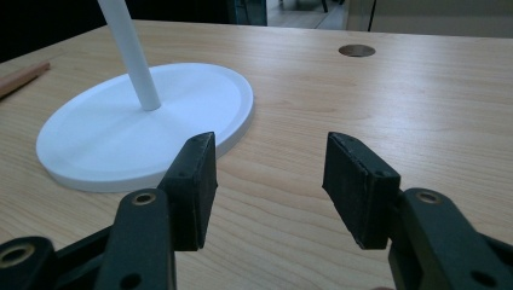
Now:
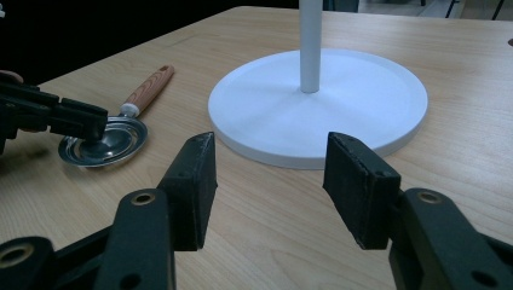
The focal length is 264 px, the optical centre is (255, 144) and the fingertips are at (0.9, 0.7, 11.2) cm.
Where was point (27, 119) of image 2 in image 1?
out of view
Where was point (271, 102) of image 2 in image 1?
[110, 123]
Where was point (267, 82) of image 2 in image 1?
[114, 103]
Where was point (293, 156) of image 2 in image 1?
[114, 180]
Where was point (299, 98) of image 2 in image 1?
[139, 117]
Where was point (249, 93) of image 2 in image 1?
[91, 116]
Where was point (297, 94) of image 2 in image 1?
[138, 113]
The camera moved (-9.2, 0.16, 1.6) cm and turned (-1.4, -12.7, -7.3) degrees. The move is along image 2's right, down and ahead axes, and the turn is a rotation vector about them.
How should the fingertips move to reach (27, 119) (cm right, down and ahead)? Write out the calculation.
Same point in image 1: out of view, so can't triangulate
Depth: about 19.8 cm
Right of the camera: about -17.3 cm
Down from the camera: about -2.0 cm
Offset = (right, down, depth) - fingertips = (-17.3, -2.0, 19.8) - (0.9, 0.7, 11.2) = (-18.2, -2.7, 8.6) cm
Would closing now pinch that exact spot? no
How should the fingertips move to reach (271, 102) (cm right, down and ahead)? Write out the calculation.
Same point in image 1: (110, 123)
Lens distortion: small
With the camera's turn undone = (110, 123) rotated by (1.4, 12.7, 7.3) degrees = (182, 105)
Parallax in x = 182 - 271 = -89 px
Pixels from centre = 182 - 255 = -73 px
Depth = (focal length * move right - pixels from centre * move ahead) / parallax = (264 * (-9.2) - (-73) * 1.6) / (-89) = (-2428.8 - (-116.8)) / (-89) = -2312 / (-89) = 26.0 cm
Right of the camera = (x - centre x) * depth / focal length = (271 - 255) * 26.0 / 264 = 1.6 cm
Down from the camera = (y - centre y) * depth / focal length = (102 - 144) * 26.0 / 264 = -4.1 cm
Offset = (right, down, depth) - fingertips = (1.6, -4.1, 26.0) - (0.9, 0.7, 11.2) = (0.7, -4.8, 14.8) cm
Would closing now pinch that exact spot? no
